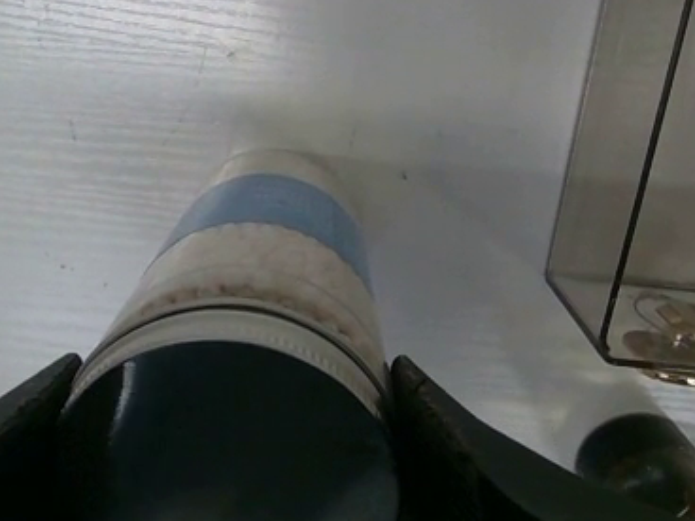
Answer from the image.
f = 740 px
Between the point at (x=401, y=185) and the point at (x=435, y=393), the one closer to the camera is the point at (x=435, y=393).
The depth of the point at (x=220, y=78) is 9 inches.
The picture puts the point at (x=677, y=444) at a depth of 11 inches.
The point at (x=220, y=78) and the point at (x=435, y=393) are 6 inches apart.
